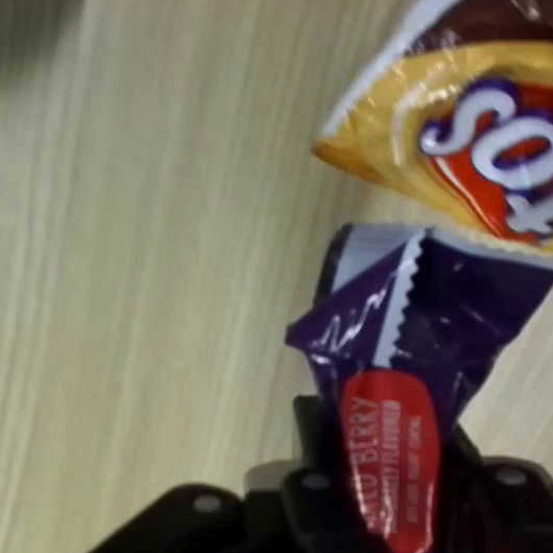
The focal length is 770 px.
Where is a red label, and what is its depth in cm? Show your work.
Position in the image: (389, 445)
Edges: (349, 472), (441, 455)
Size in pixels = sqrt((441 - 349)^2 + (472 - 455)^2) = 94 px
Physical size: about 1.8 cm
Distance from the camera = focal length * physical size / size in pixels = 770 * 1.8 / 94 = 14.7 cm
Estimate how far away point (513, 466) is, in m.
0.135
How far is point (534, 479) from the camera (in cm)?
13.1
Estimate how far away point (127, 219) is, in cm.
26.1
